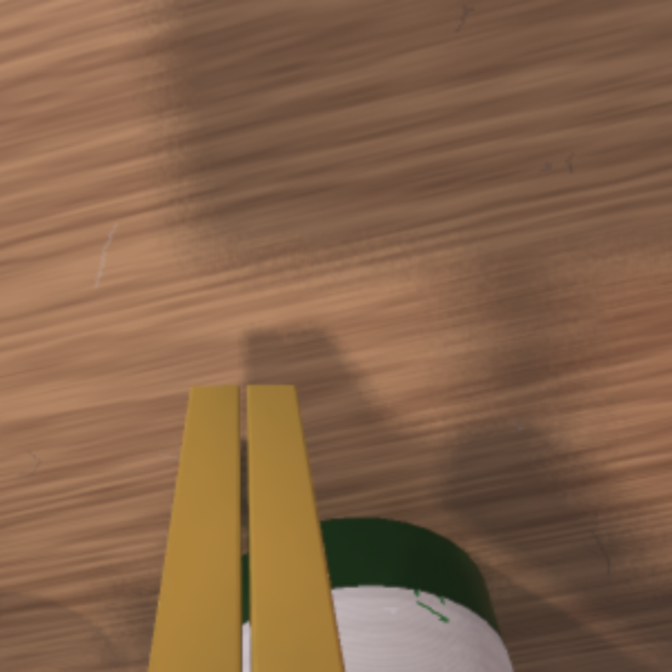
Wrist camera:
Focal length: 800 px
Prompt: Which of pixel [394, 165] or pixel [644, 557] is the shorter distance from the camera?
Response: pixel [394, 165]

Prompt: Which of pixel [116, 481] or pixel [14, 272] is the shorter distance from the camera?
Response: pixel [14, 272]

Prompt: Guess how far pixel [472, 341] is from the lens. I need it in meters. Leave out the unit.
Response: 0.136

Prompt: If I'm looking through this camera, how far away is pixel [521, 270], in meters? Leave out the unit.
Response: 0.128

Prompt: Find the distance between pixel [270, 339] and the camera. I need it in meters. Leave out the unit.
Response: 0.132

